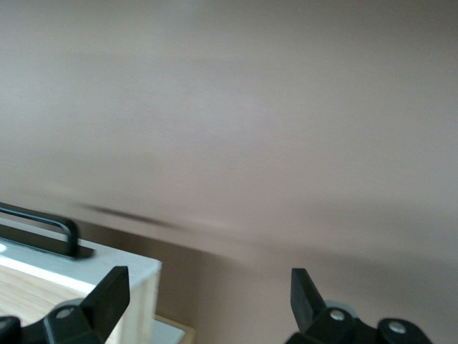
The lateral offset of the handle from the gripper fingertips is 15.9 cm left.
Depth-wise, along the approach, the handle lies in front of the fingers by 12.7 cm.
